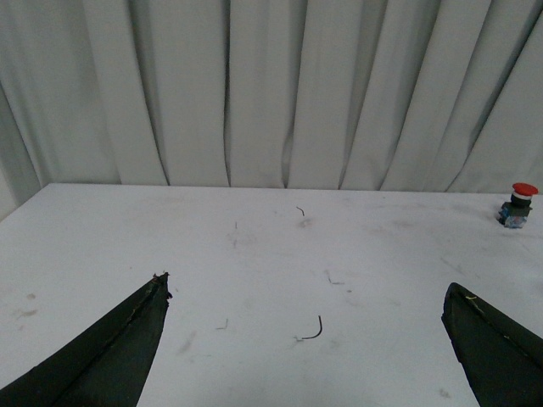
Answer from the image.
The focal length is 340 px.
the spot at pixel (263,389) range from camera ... 33.2 cm
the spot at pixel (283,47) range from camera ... 52.7 cm
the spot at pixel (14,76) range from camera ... 55.4 cm
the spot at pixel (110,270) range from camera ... 47.2 cm
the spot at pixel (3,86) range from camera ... 56.0 cm
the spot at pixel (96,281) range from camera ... 45.3 cm
